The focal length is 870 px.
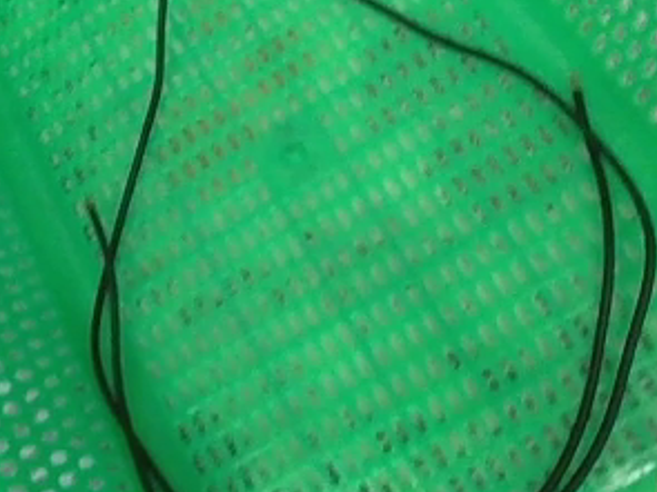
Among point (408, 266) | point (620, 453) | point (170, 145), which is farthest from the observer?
point (170, 145)

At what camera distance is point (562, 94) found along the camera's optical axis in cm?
30.2

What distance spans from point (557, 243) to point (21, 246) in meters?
0.19

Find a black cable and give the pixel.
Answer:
(99, 337)

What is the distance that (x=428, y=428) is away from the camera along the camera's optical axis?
0.967ft

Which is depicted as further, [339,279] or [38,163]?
[38,163]

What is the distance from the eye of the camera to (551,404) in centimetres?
28.9

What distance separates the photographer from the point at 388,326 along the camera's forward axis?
0.30 m

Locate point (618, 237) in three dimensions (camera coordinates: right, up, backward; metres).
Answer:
(0.091, 0.004, -0.290)

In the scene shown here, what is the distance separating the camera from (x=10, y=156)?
1.092 ft

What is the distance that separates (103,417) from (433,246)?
0.420 feet

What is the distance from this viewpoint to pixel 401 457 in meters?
0.29

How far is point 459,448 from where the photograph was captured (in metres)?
0.29

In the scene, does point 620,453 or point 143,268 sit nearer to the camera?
point 620,453

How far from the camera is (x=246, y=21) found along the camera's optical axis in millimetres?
329

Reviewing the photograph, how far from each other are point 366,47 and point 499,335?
0.11 metres

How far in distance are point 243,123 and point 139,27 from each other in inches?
2.45

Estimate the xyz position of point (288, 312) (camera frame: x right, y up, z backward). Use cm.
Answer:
(-1.5, -2.3, -30.9)
